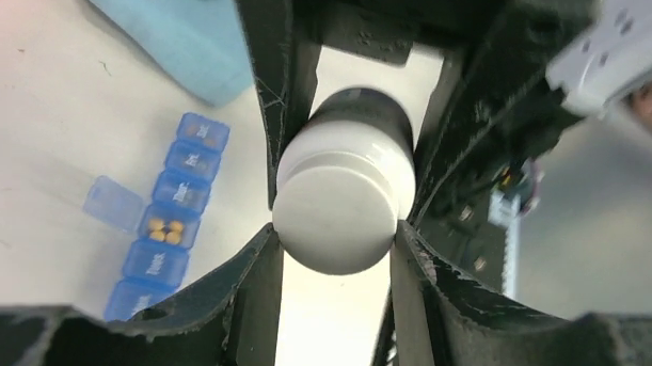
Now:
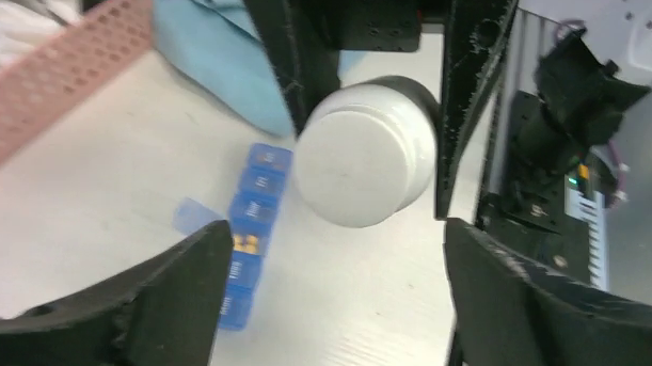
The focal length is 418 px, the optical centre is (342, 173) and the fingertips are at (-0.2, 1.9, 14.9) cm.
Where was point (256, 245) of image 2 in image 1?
[181, 234]
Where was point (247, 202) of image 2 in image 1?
[173, 183]
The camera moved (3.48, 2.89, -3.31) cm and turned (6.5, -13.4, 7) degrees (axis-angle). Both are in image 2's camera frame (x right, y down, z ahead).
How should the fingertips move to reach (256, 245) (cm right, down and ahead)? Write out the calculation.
In image 1: (181, 234)
Lens distortion: small
Corrected for the turn = (181, 234) rotated by (-6.5, 13.4, -7) degrees = (294, 291)
Parallax in y = 291 − 245 = 46 px
Pixels from centre = 291 − 173 = 118 px
Depth = (focal length × move down − pixels from centre × move ahead) ÷ parallax = (418 × 2.89 − 118 × (-3.31)) ÷ 46 = (1208.02 − (-390.58)) ÷ 46 = 1598.6 ÷ 46 = 34.8 cm
Right of the camera = (x − centre x) × depth ÷ focal length = (256 − 342) × 34.8 ÷ 418 = -7.2 cm
Down from the camera = (y − centre y) × depth ÷ focal length = (245 − 173) × 34.8 ÷ 418 = 6.0 cm
From the fingertips = (right, down, depth) − fingertips = (-7.2, 6.0, 34.8) − (-0.2, 1.9, 14.9) = (-7.0, 4.1, 19.9) cm
Is that point where the fingertips would close? no
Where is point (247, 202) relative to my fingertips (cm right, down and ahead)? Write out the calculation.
In image 1: (173, 183)
Lens distortion: small
Corrected for the turn = (173, 183) rotated by (-6.5, 13.4, -7) degrees = (282, 243)
Parallax in y = 243 − 202 = 41 px
Pixels from centre = 243 − 173 = 70 px
Depth = (focal length × move down − pixels from centre × move ahead) ÷ parallax = (418 × 2.89 − 70 × (-3.31)) ÷ 41 = (1208.02 − (-231.7)) ÷ 41 = 1439.72 ÷ 41 = 35.1 cm
Right of the camera = (x − centre x) × depth ÷ focal length = (247 − 342) × 35.1 ÷ 418 = -8.0 cm
Down from the camera = (y − centre y) × depth ÷ focal length = (202 − 173) × 35.1 ÷ 418 = 2.4 cm
From the fingertips = (right, down, depth) − fingertips = (-8.0, 2.4, 35.1) − (-0.2, 1.9, 14.9) = (-7.8, 0.5, 20.2) cm
Is that point where the fingertips would close? no
